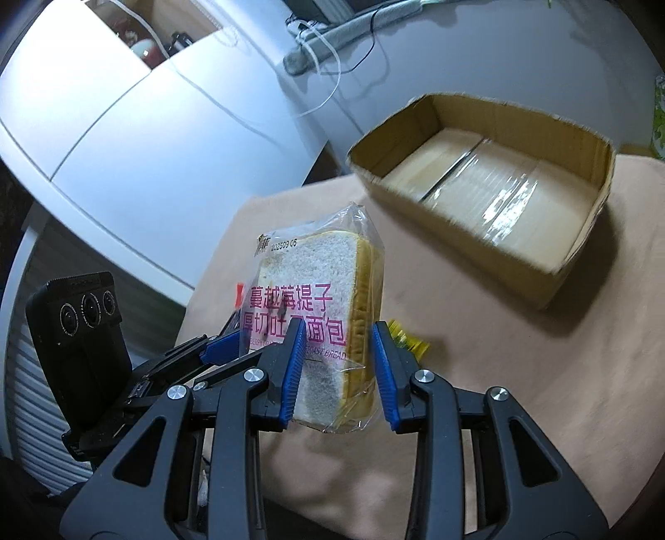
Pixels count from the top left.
Give me the depth of the spot at x=193, y=374.

15.5 cm

Of the spot at x=525, y=398 and the spot at x=542, y=162, which one is farther from the camera?

the spot at x=542, y=162

Which is further off, the spot at x=459, y=76 or the spot at x=295, y=146?

the spot at x=295, y=146

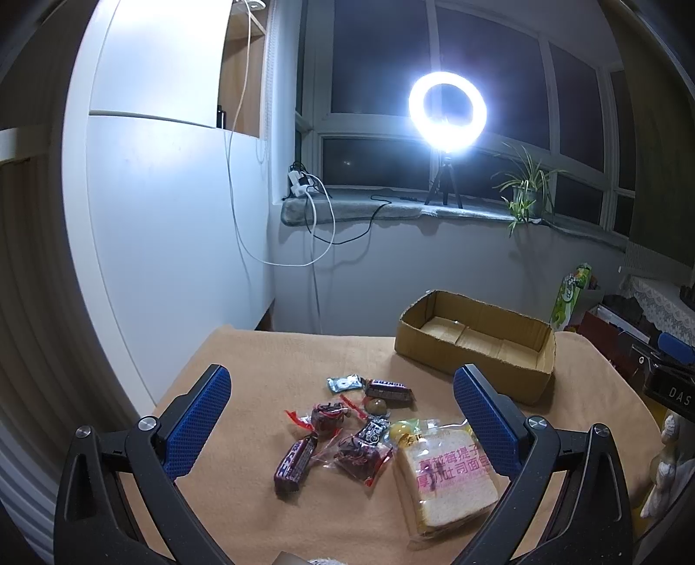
Give me the depth of the spot at x=403, y=106.

125.1 cm

Of the spot at x=502, y=177 and the spot at x=472, y=326, which one is farther from the camera?

the spot at x=502, y=177

Which is further off, the spot at x=319, y=226 or the spot at x=186, y=347?

the spot at x=319, y=226

